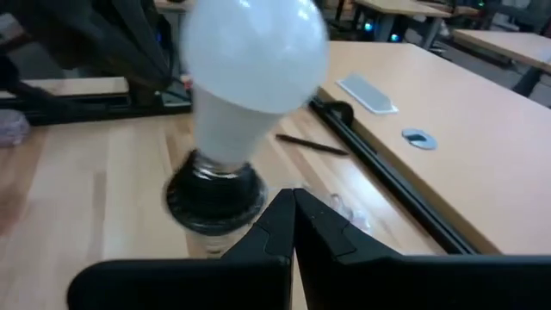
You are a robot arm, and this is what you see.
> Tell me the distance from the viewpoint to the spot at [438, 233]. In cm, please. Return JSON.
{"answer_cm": 39.8}
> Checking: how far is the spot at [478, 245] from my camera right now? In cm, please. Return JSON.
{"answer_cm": 41.1}
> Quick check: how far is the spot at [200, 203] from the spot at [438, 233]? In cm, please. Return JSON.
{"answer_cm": 38.8}
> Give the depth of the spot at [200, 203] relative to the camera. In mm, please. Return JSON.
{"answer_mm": 136}
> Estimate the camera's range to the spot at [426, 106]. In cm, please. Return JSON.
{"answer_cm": 74.5}
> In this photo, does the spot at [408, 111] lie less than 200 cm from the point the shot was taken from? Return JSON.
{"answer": true}
